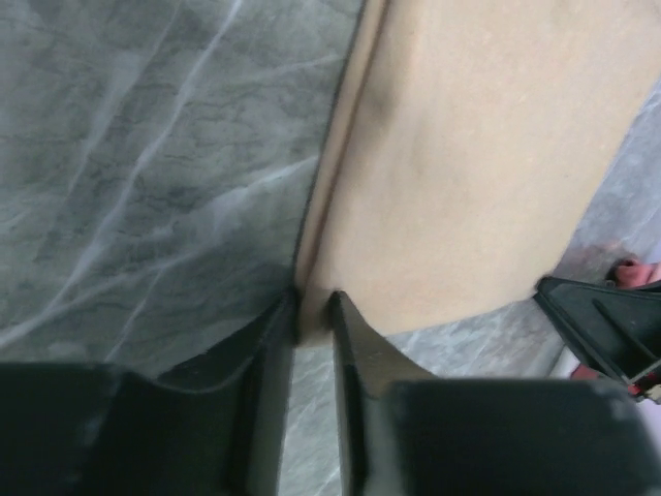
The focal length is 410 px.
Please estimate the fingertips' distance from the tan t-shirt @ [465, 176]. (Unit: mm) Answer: 86
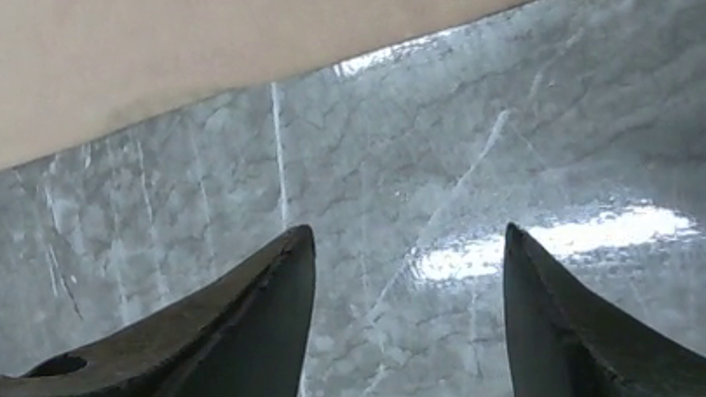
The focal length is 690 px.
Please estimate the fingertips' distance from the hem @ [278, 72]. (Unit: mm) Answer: 100
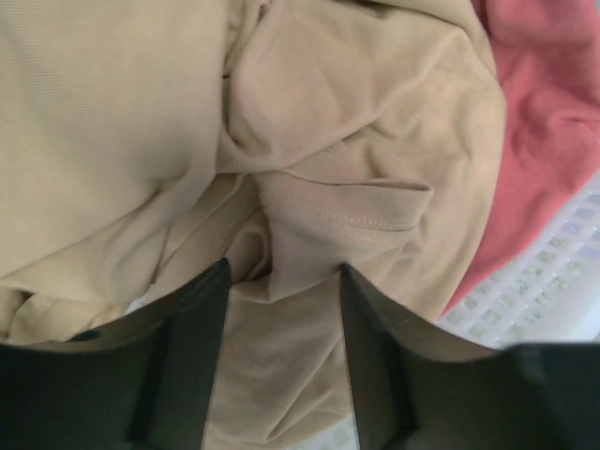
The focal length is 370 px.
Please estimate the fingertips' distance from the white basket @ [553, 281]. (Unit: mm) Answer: 128
